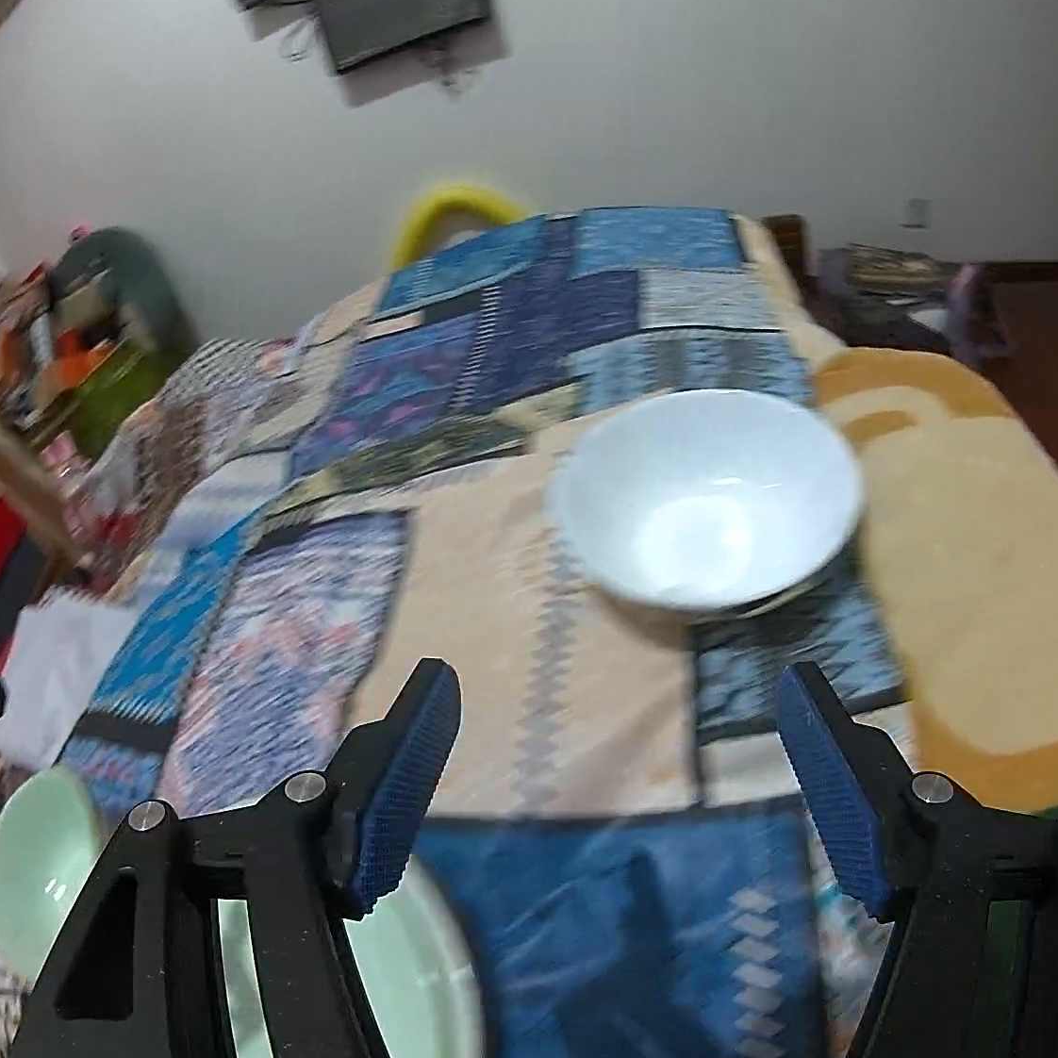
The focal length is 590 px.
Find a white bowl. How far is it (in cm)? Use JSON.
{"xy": [707, 497], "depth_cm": 31.2}
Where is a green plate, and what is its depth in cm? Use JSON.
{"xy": [386, 987], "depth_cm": 15.9}
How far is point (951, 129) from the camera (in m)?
1.127
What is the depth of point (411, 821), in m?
0.081
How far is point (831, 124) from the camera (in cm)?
115.7
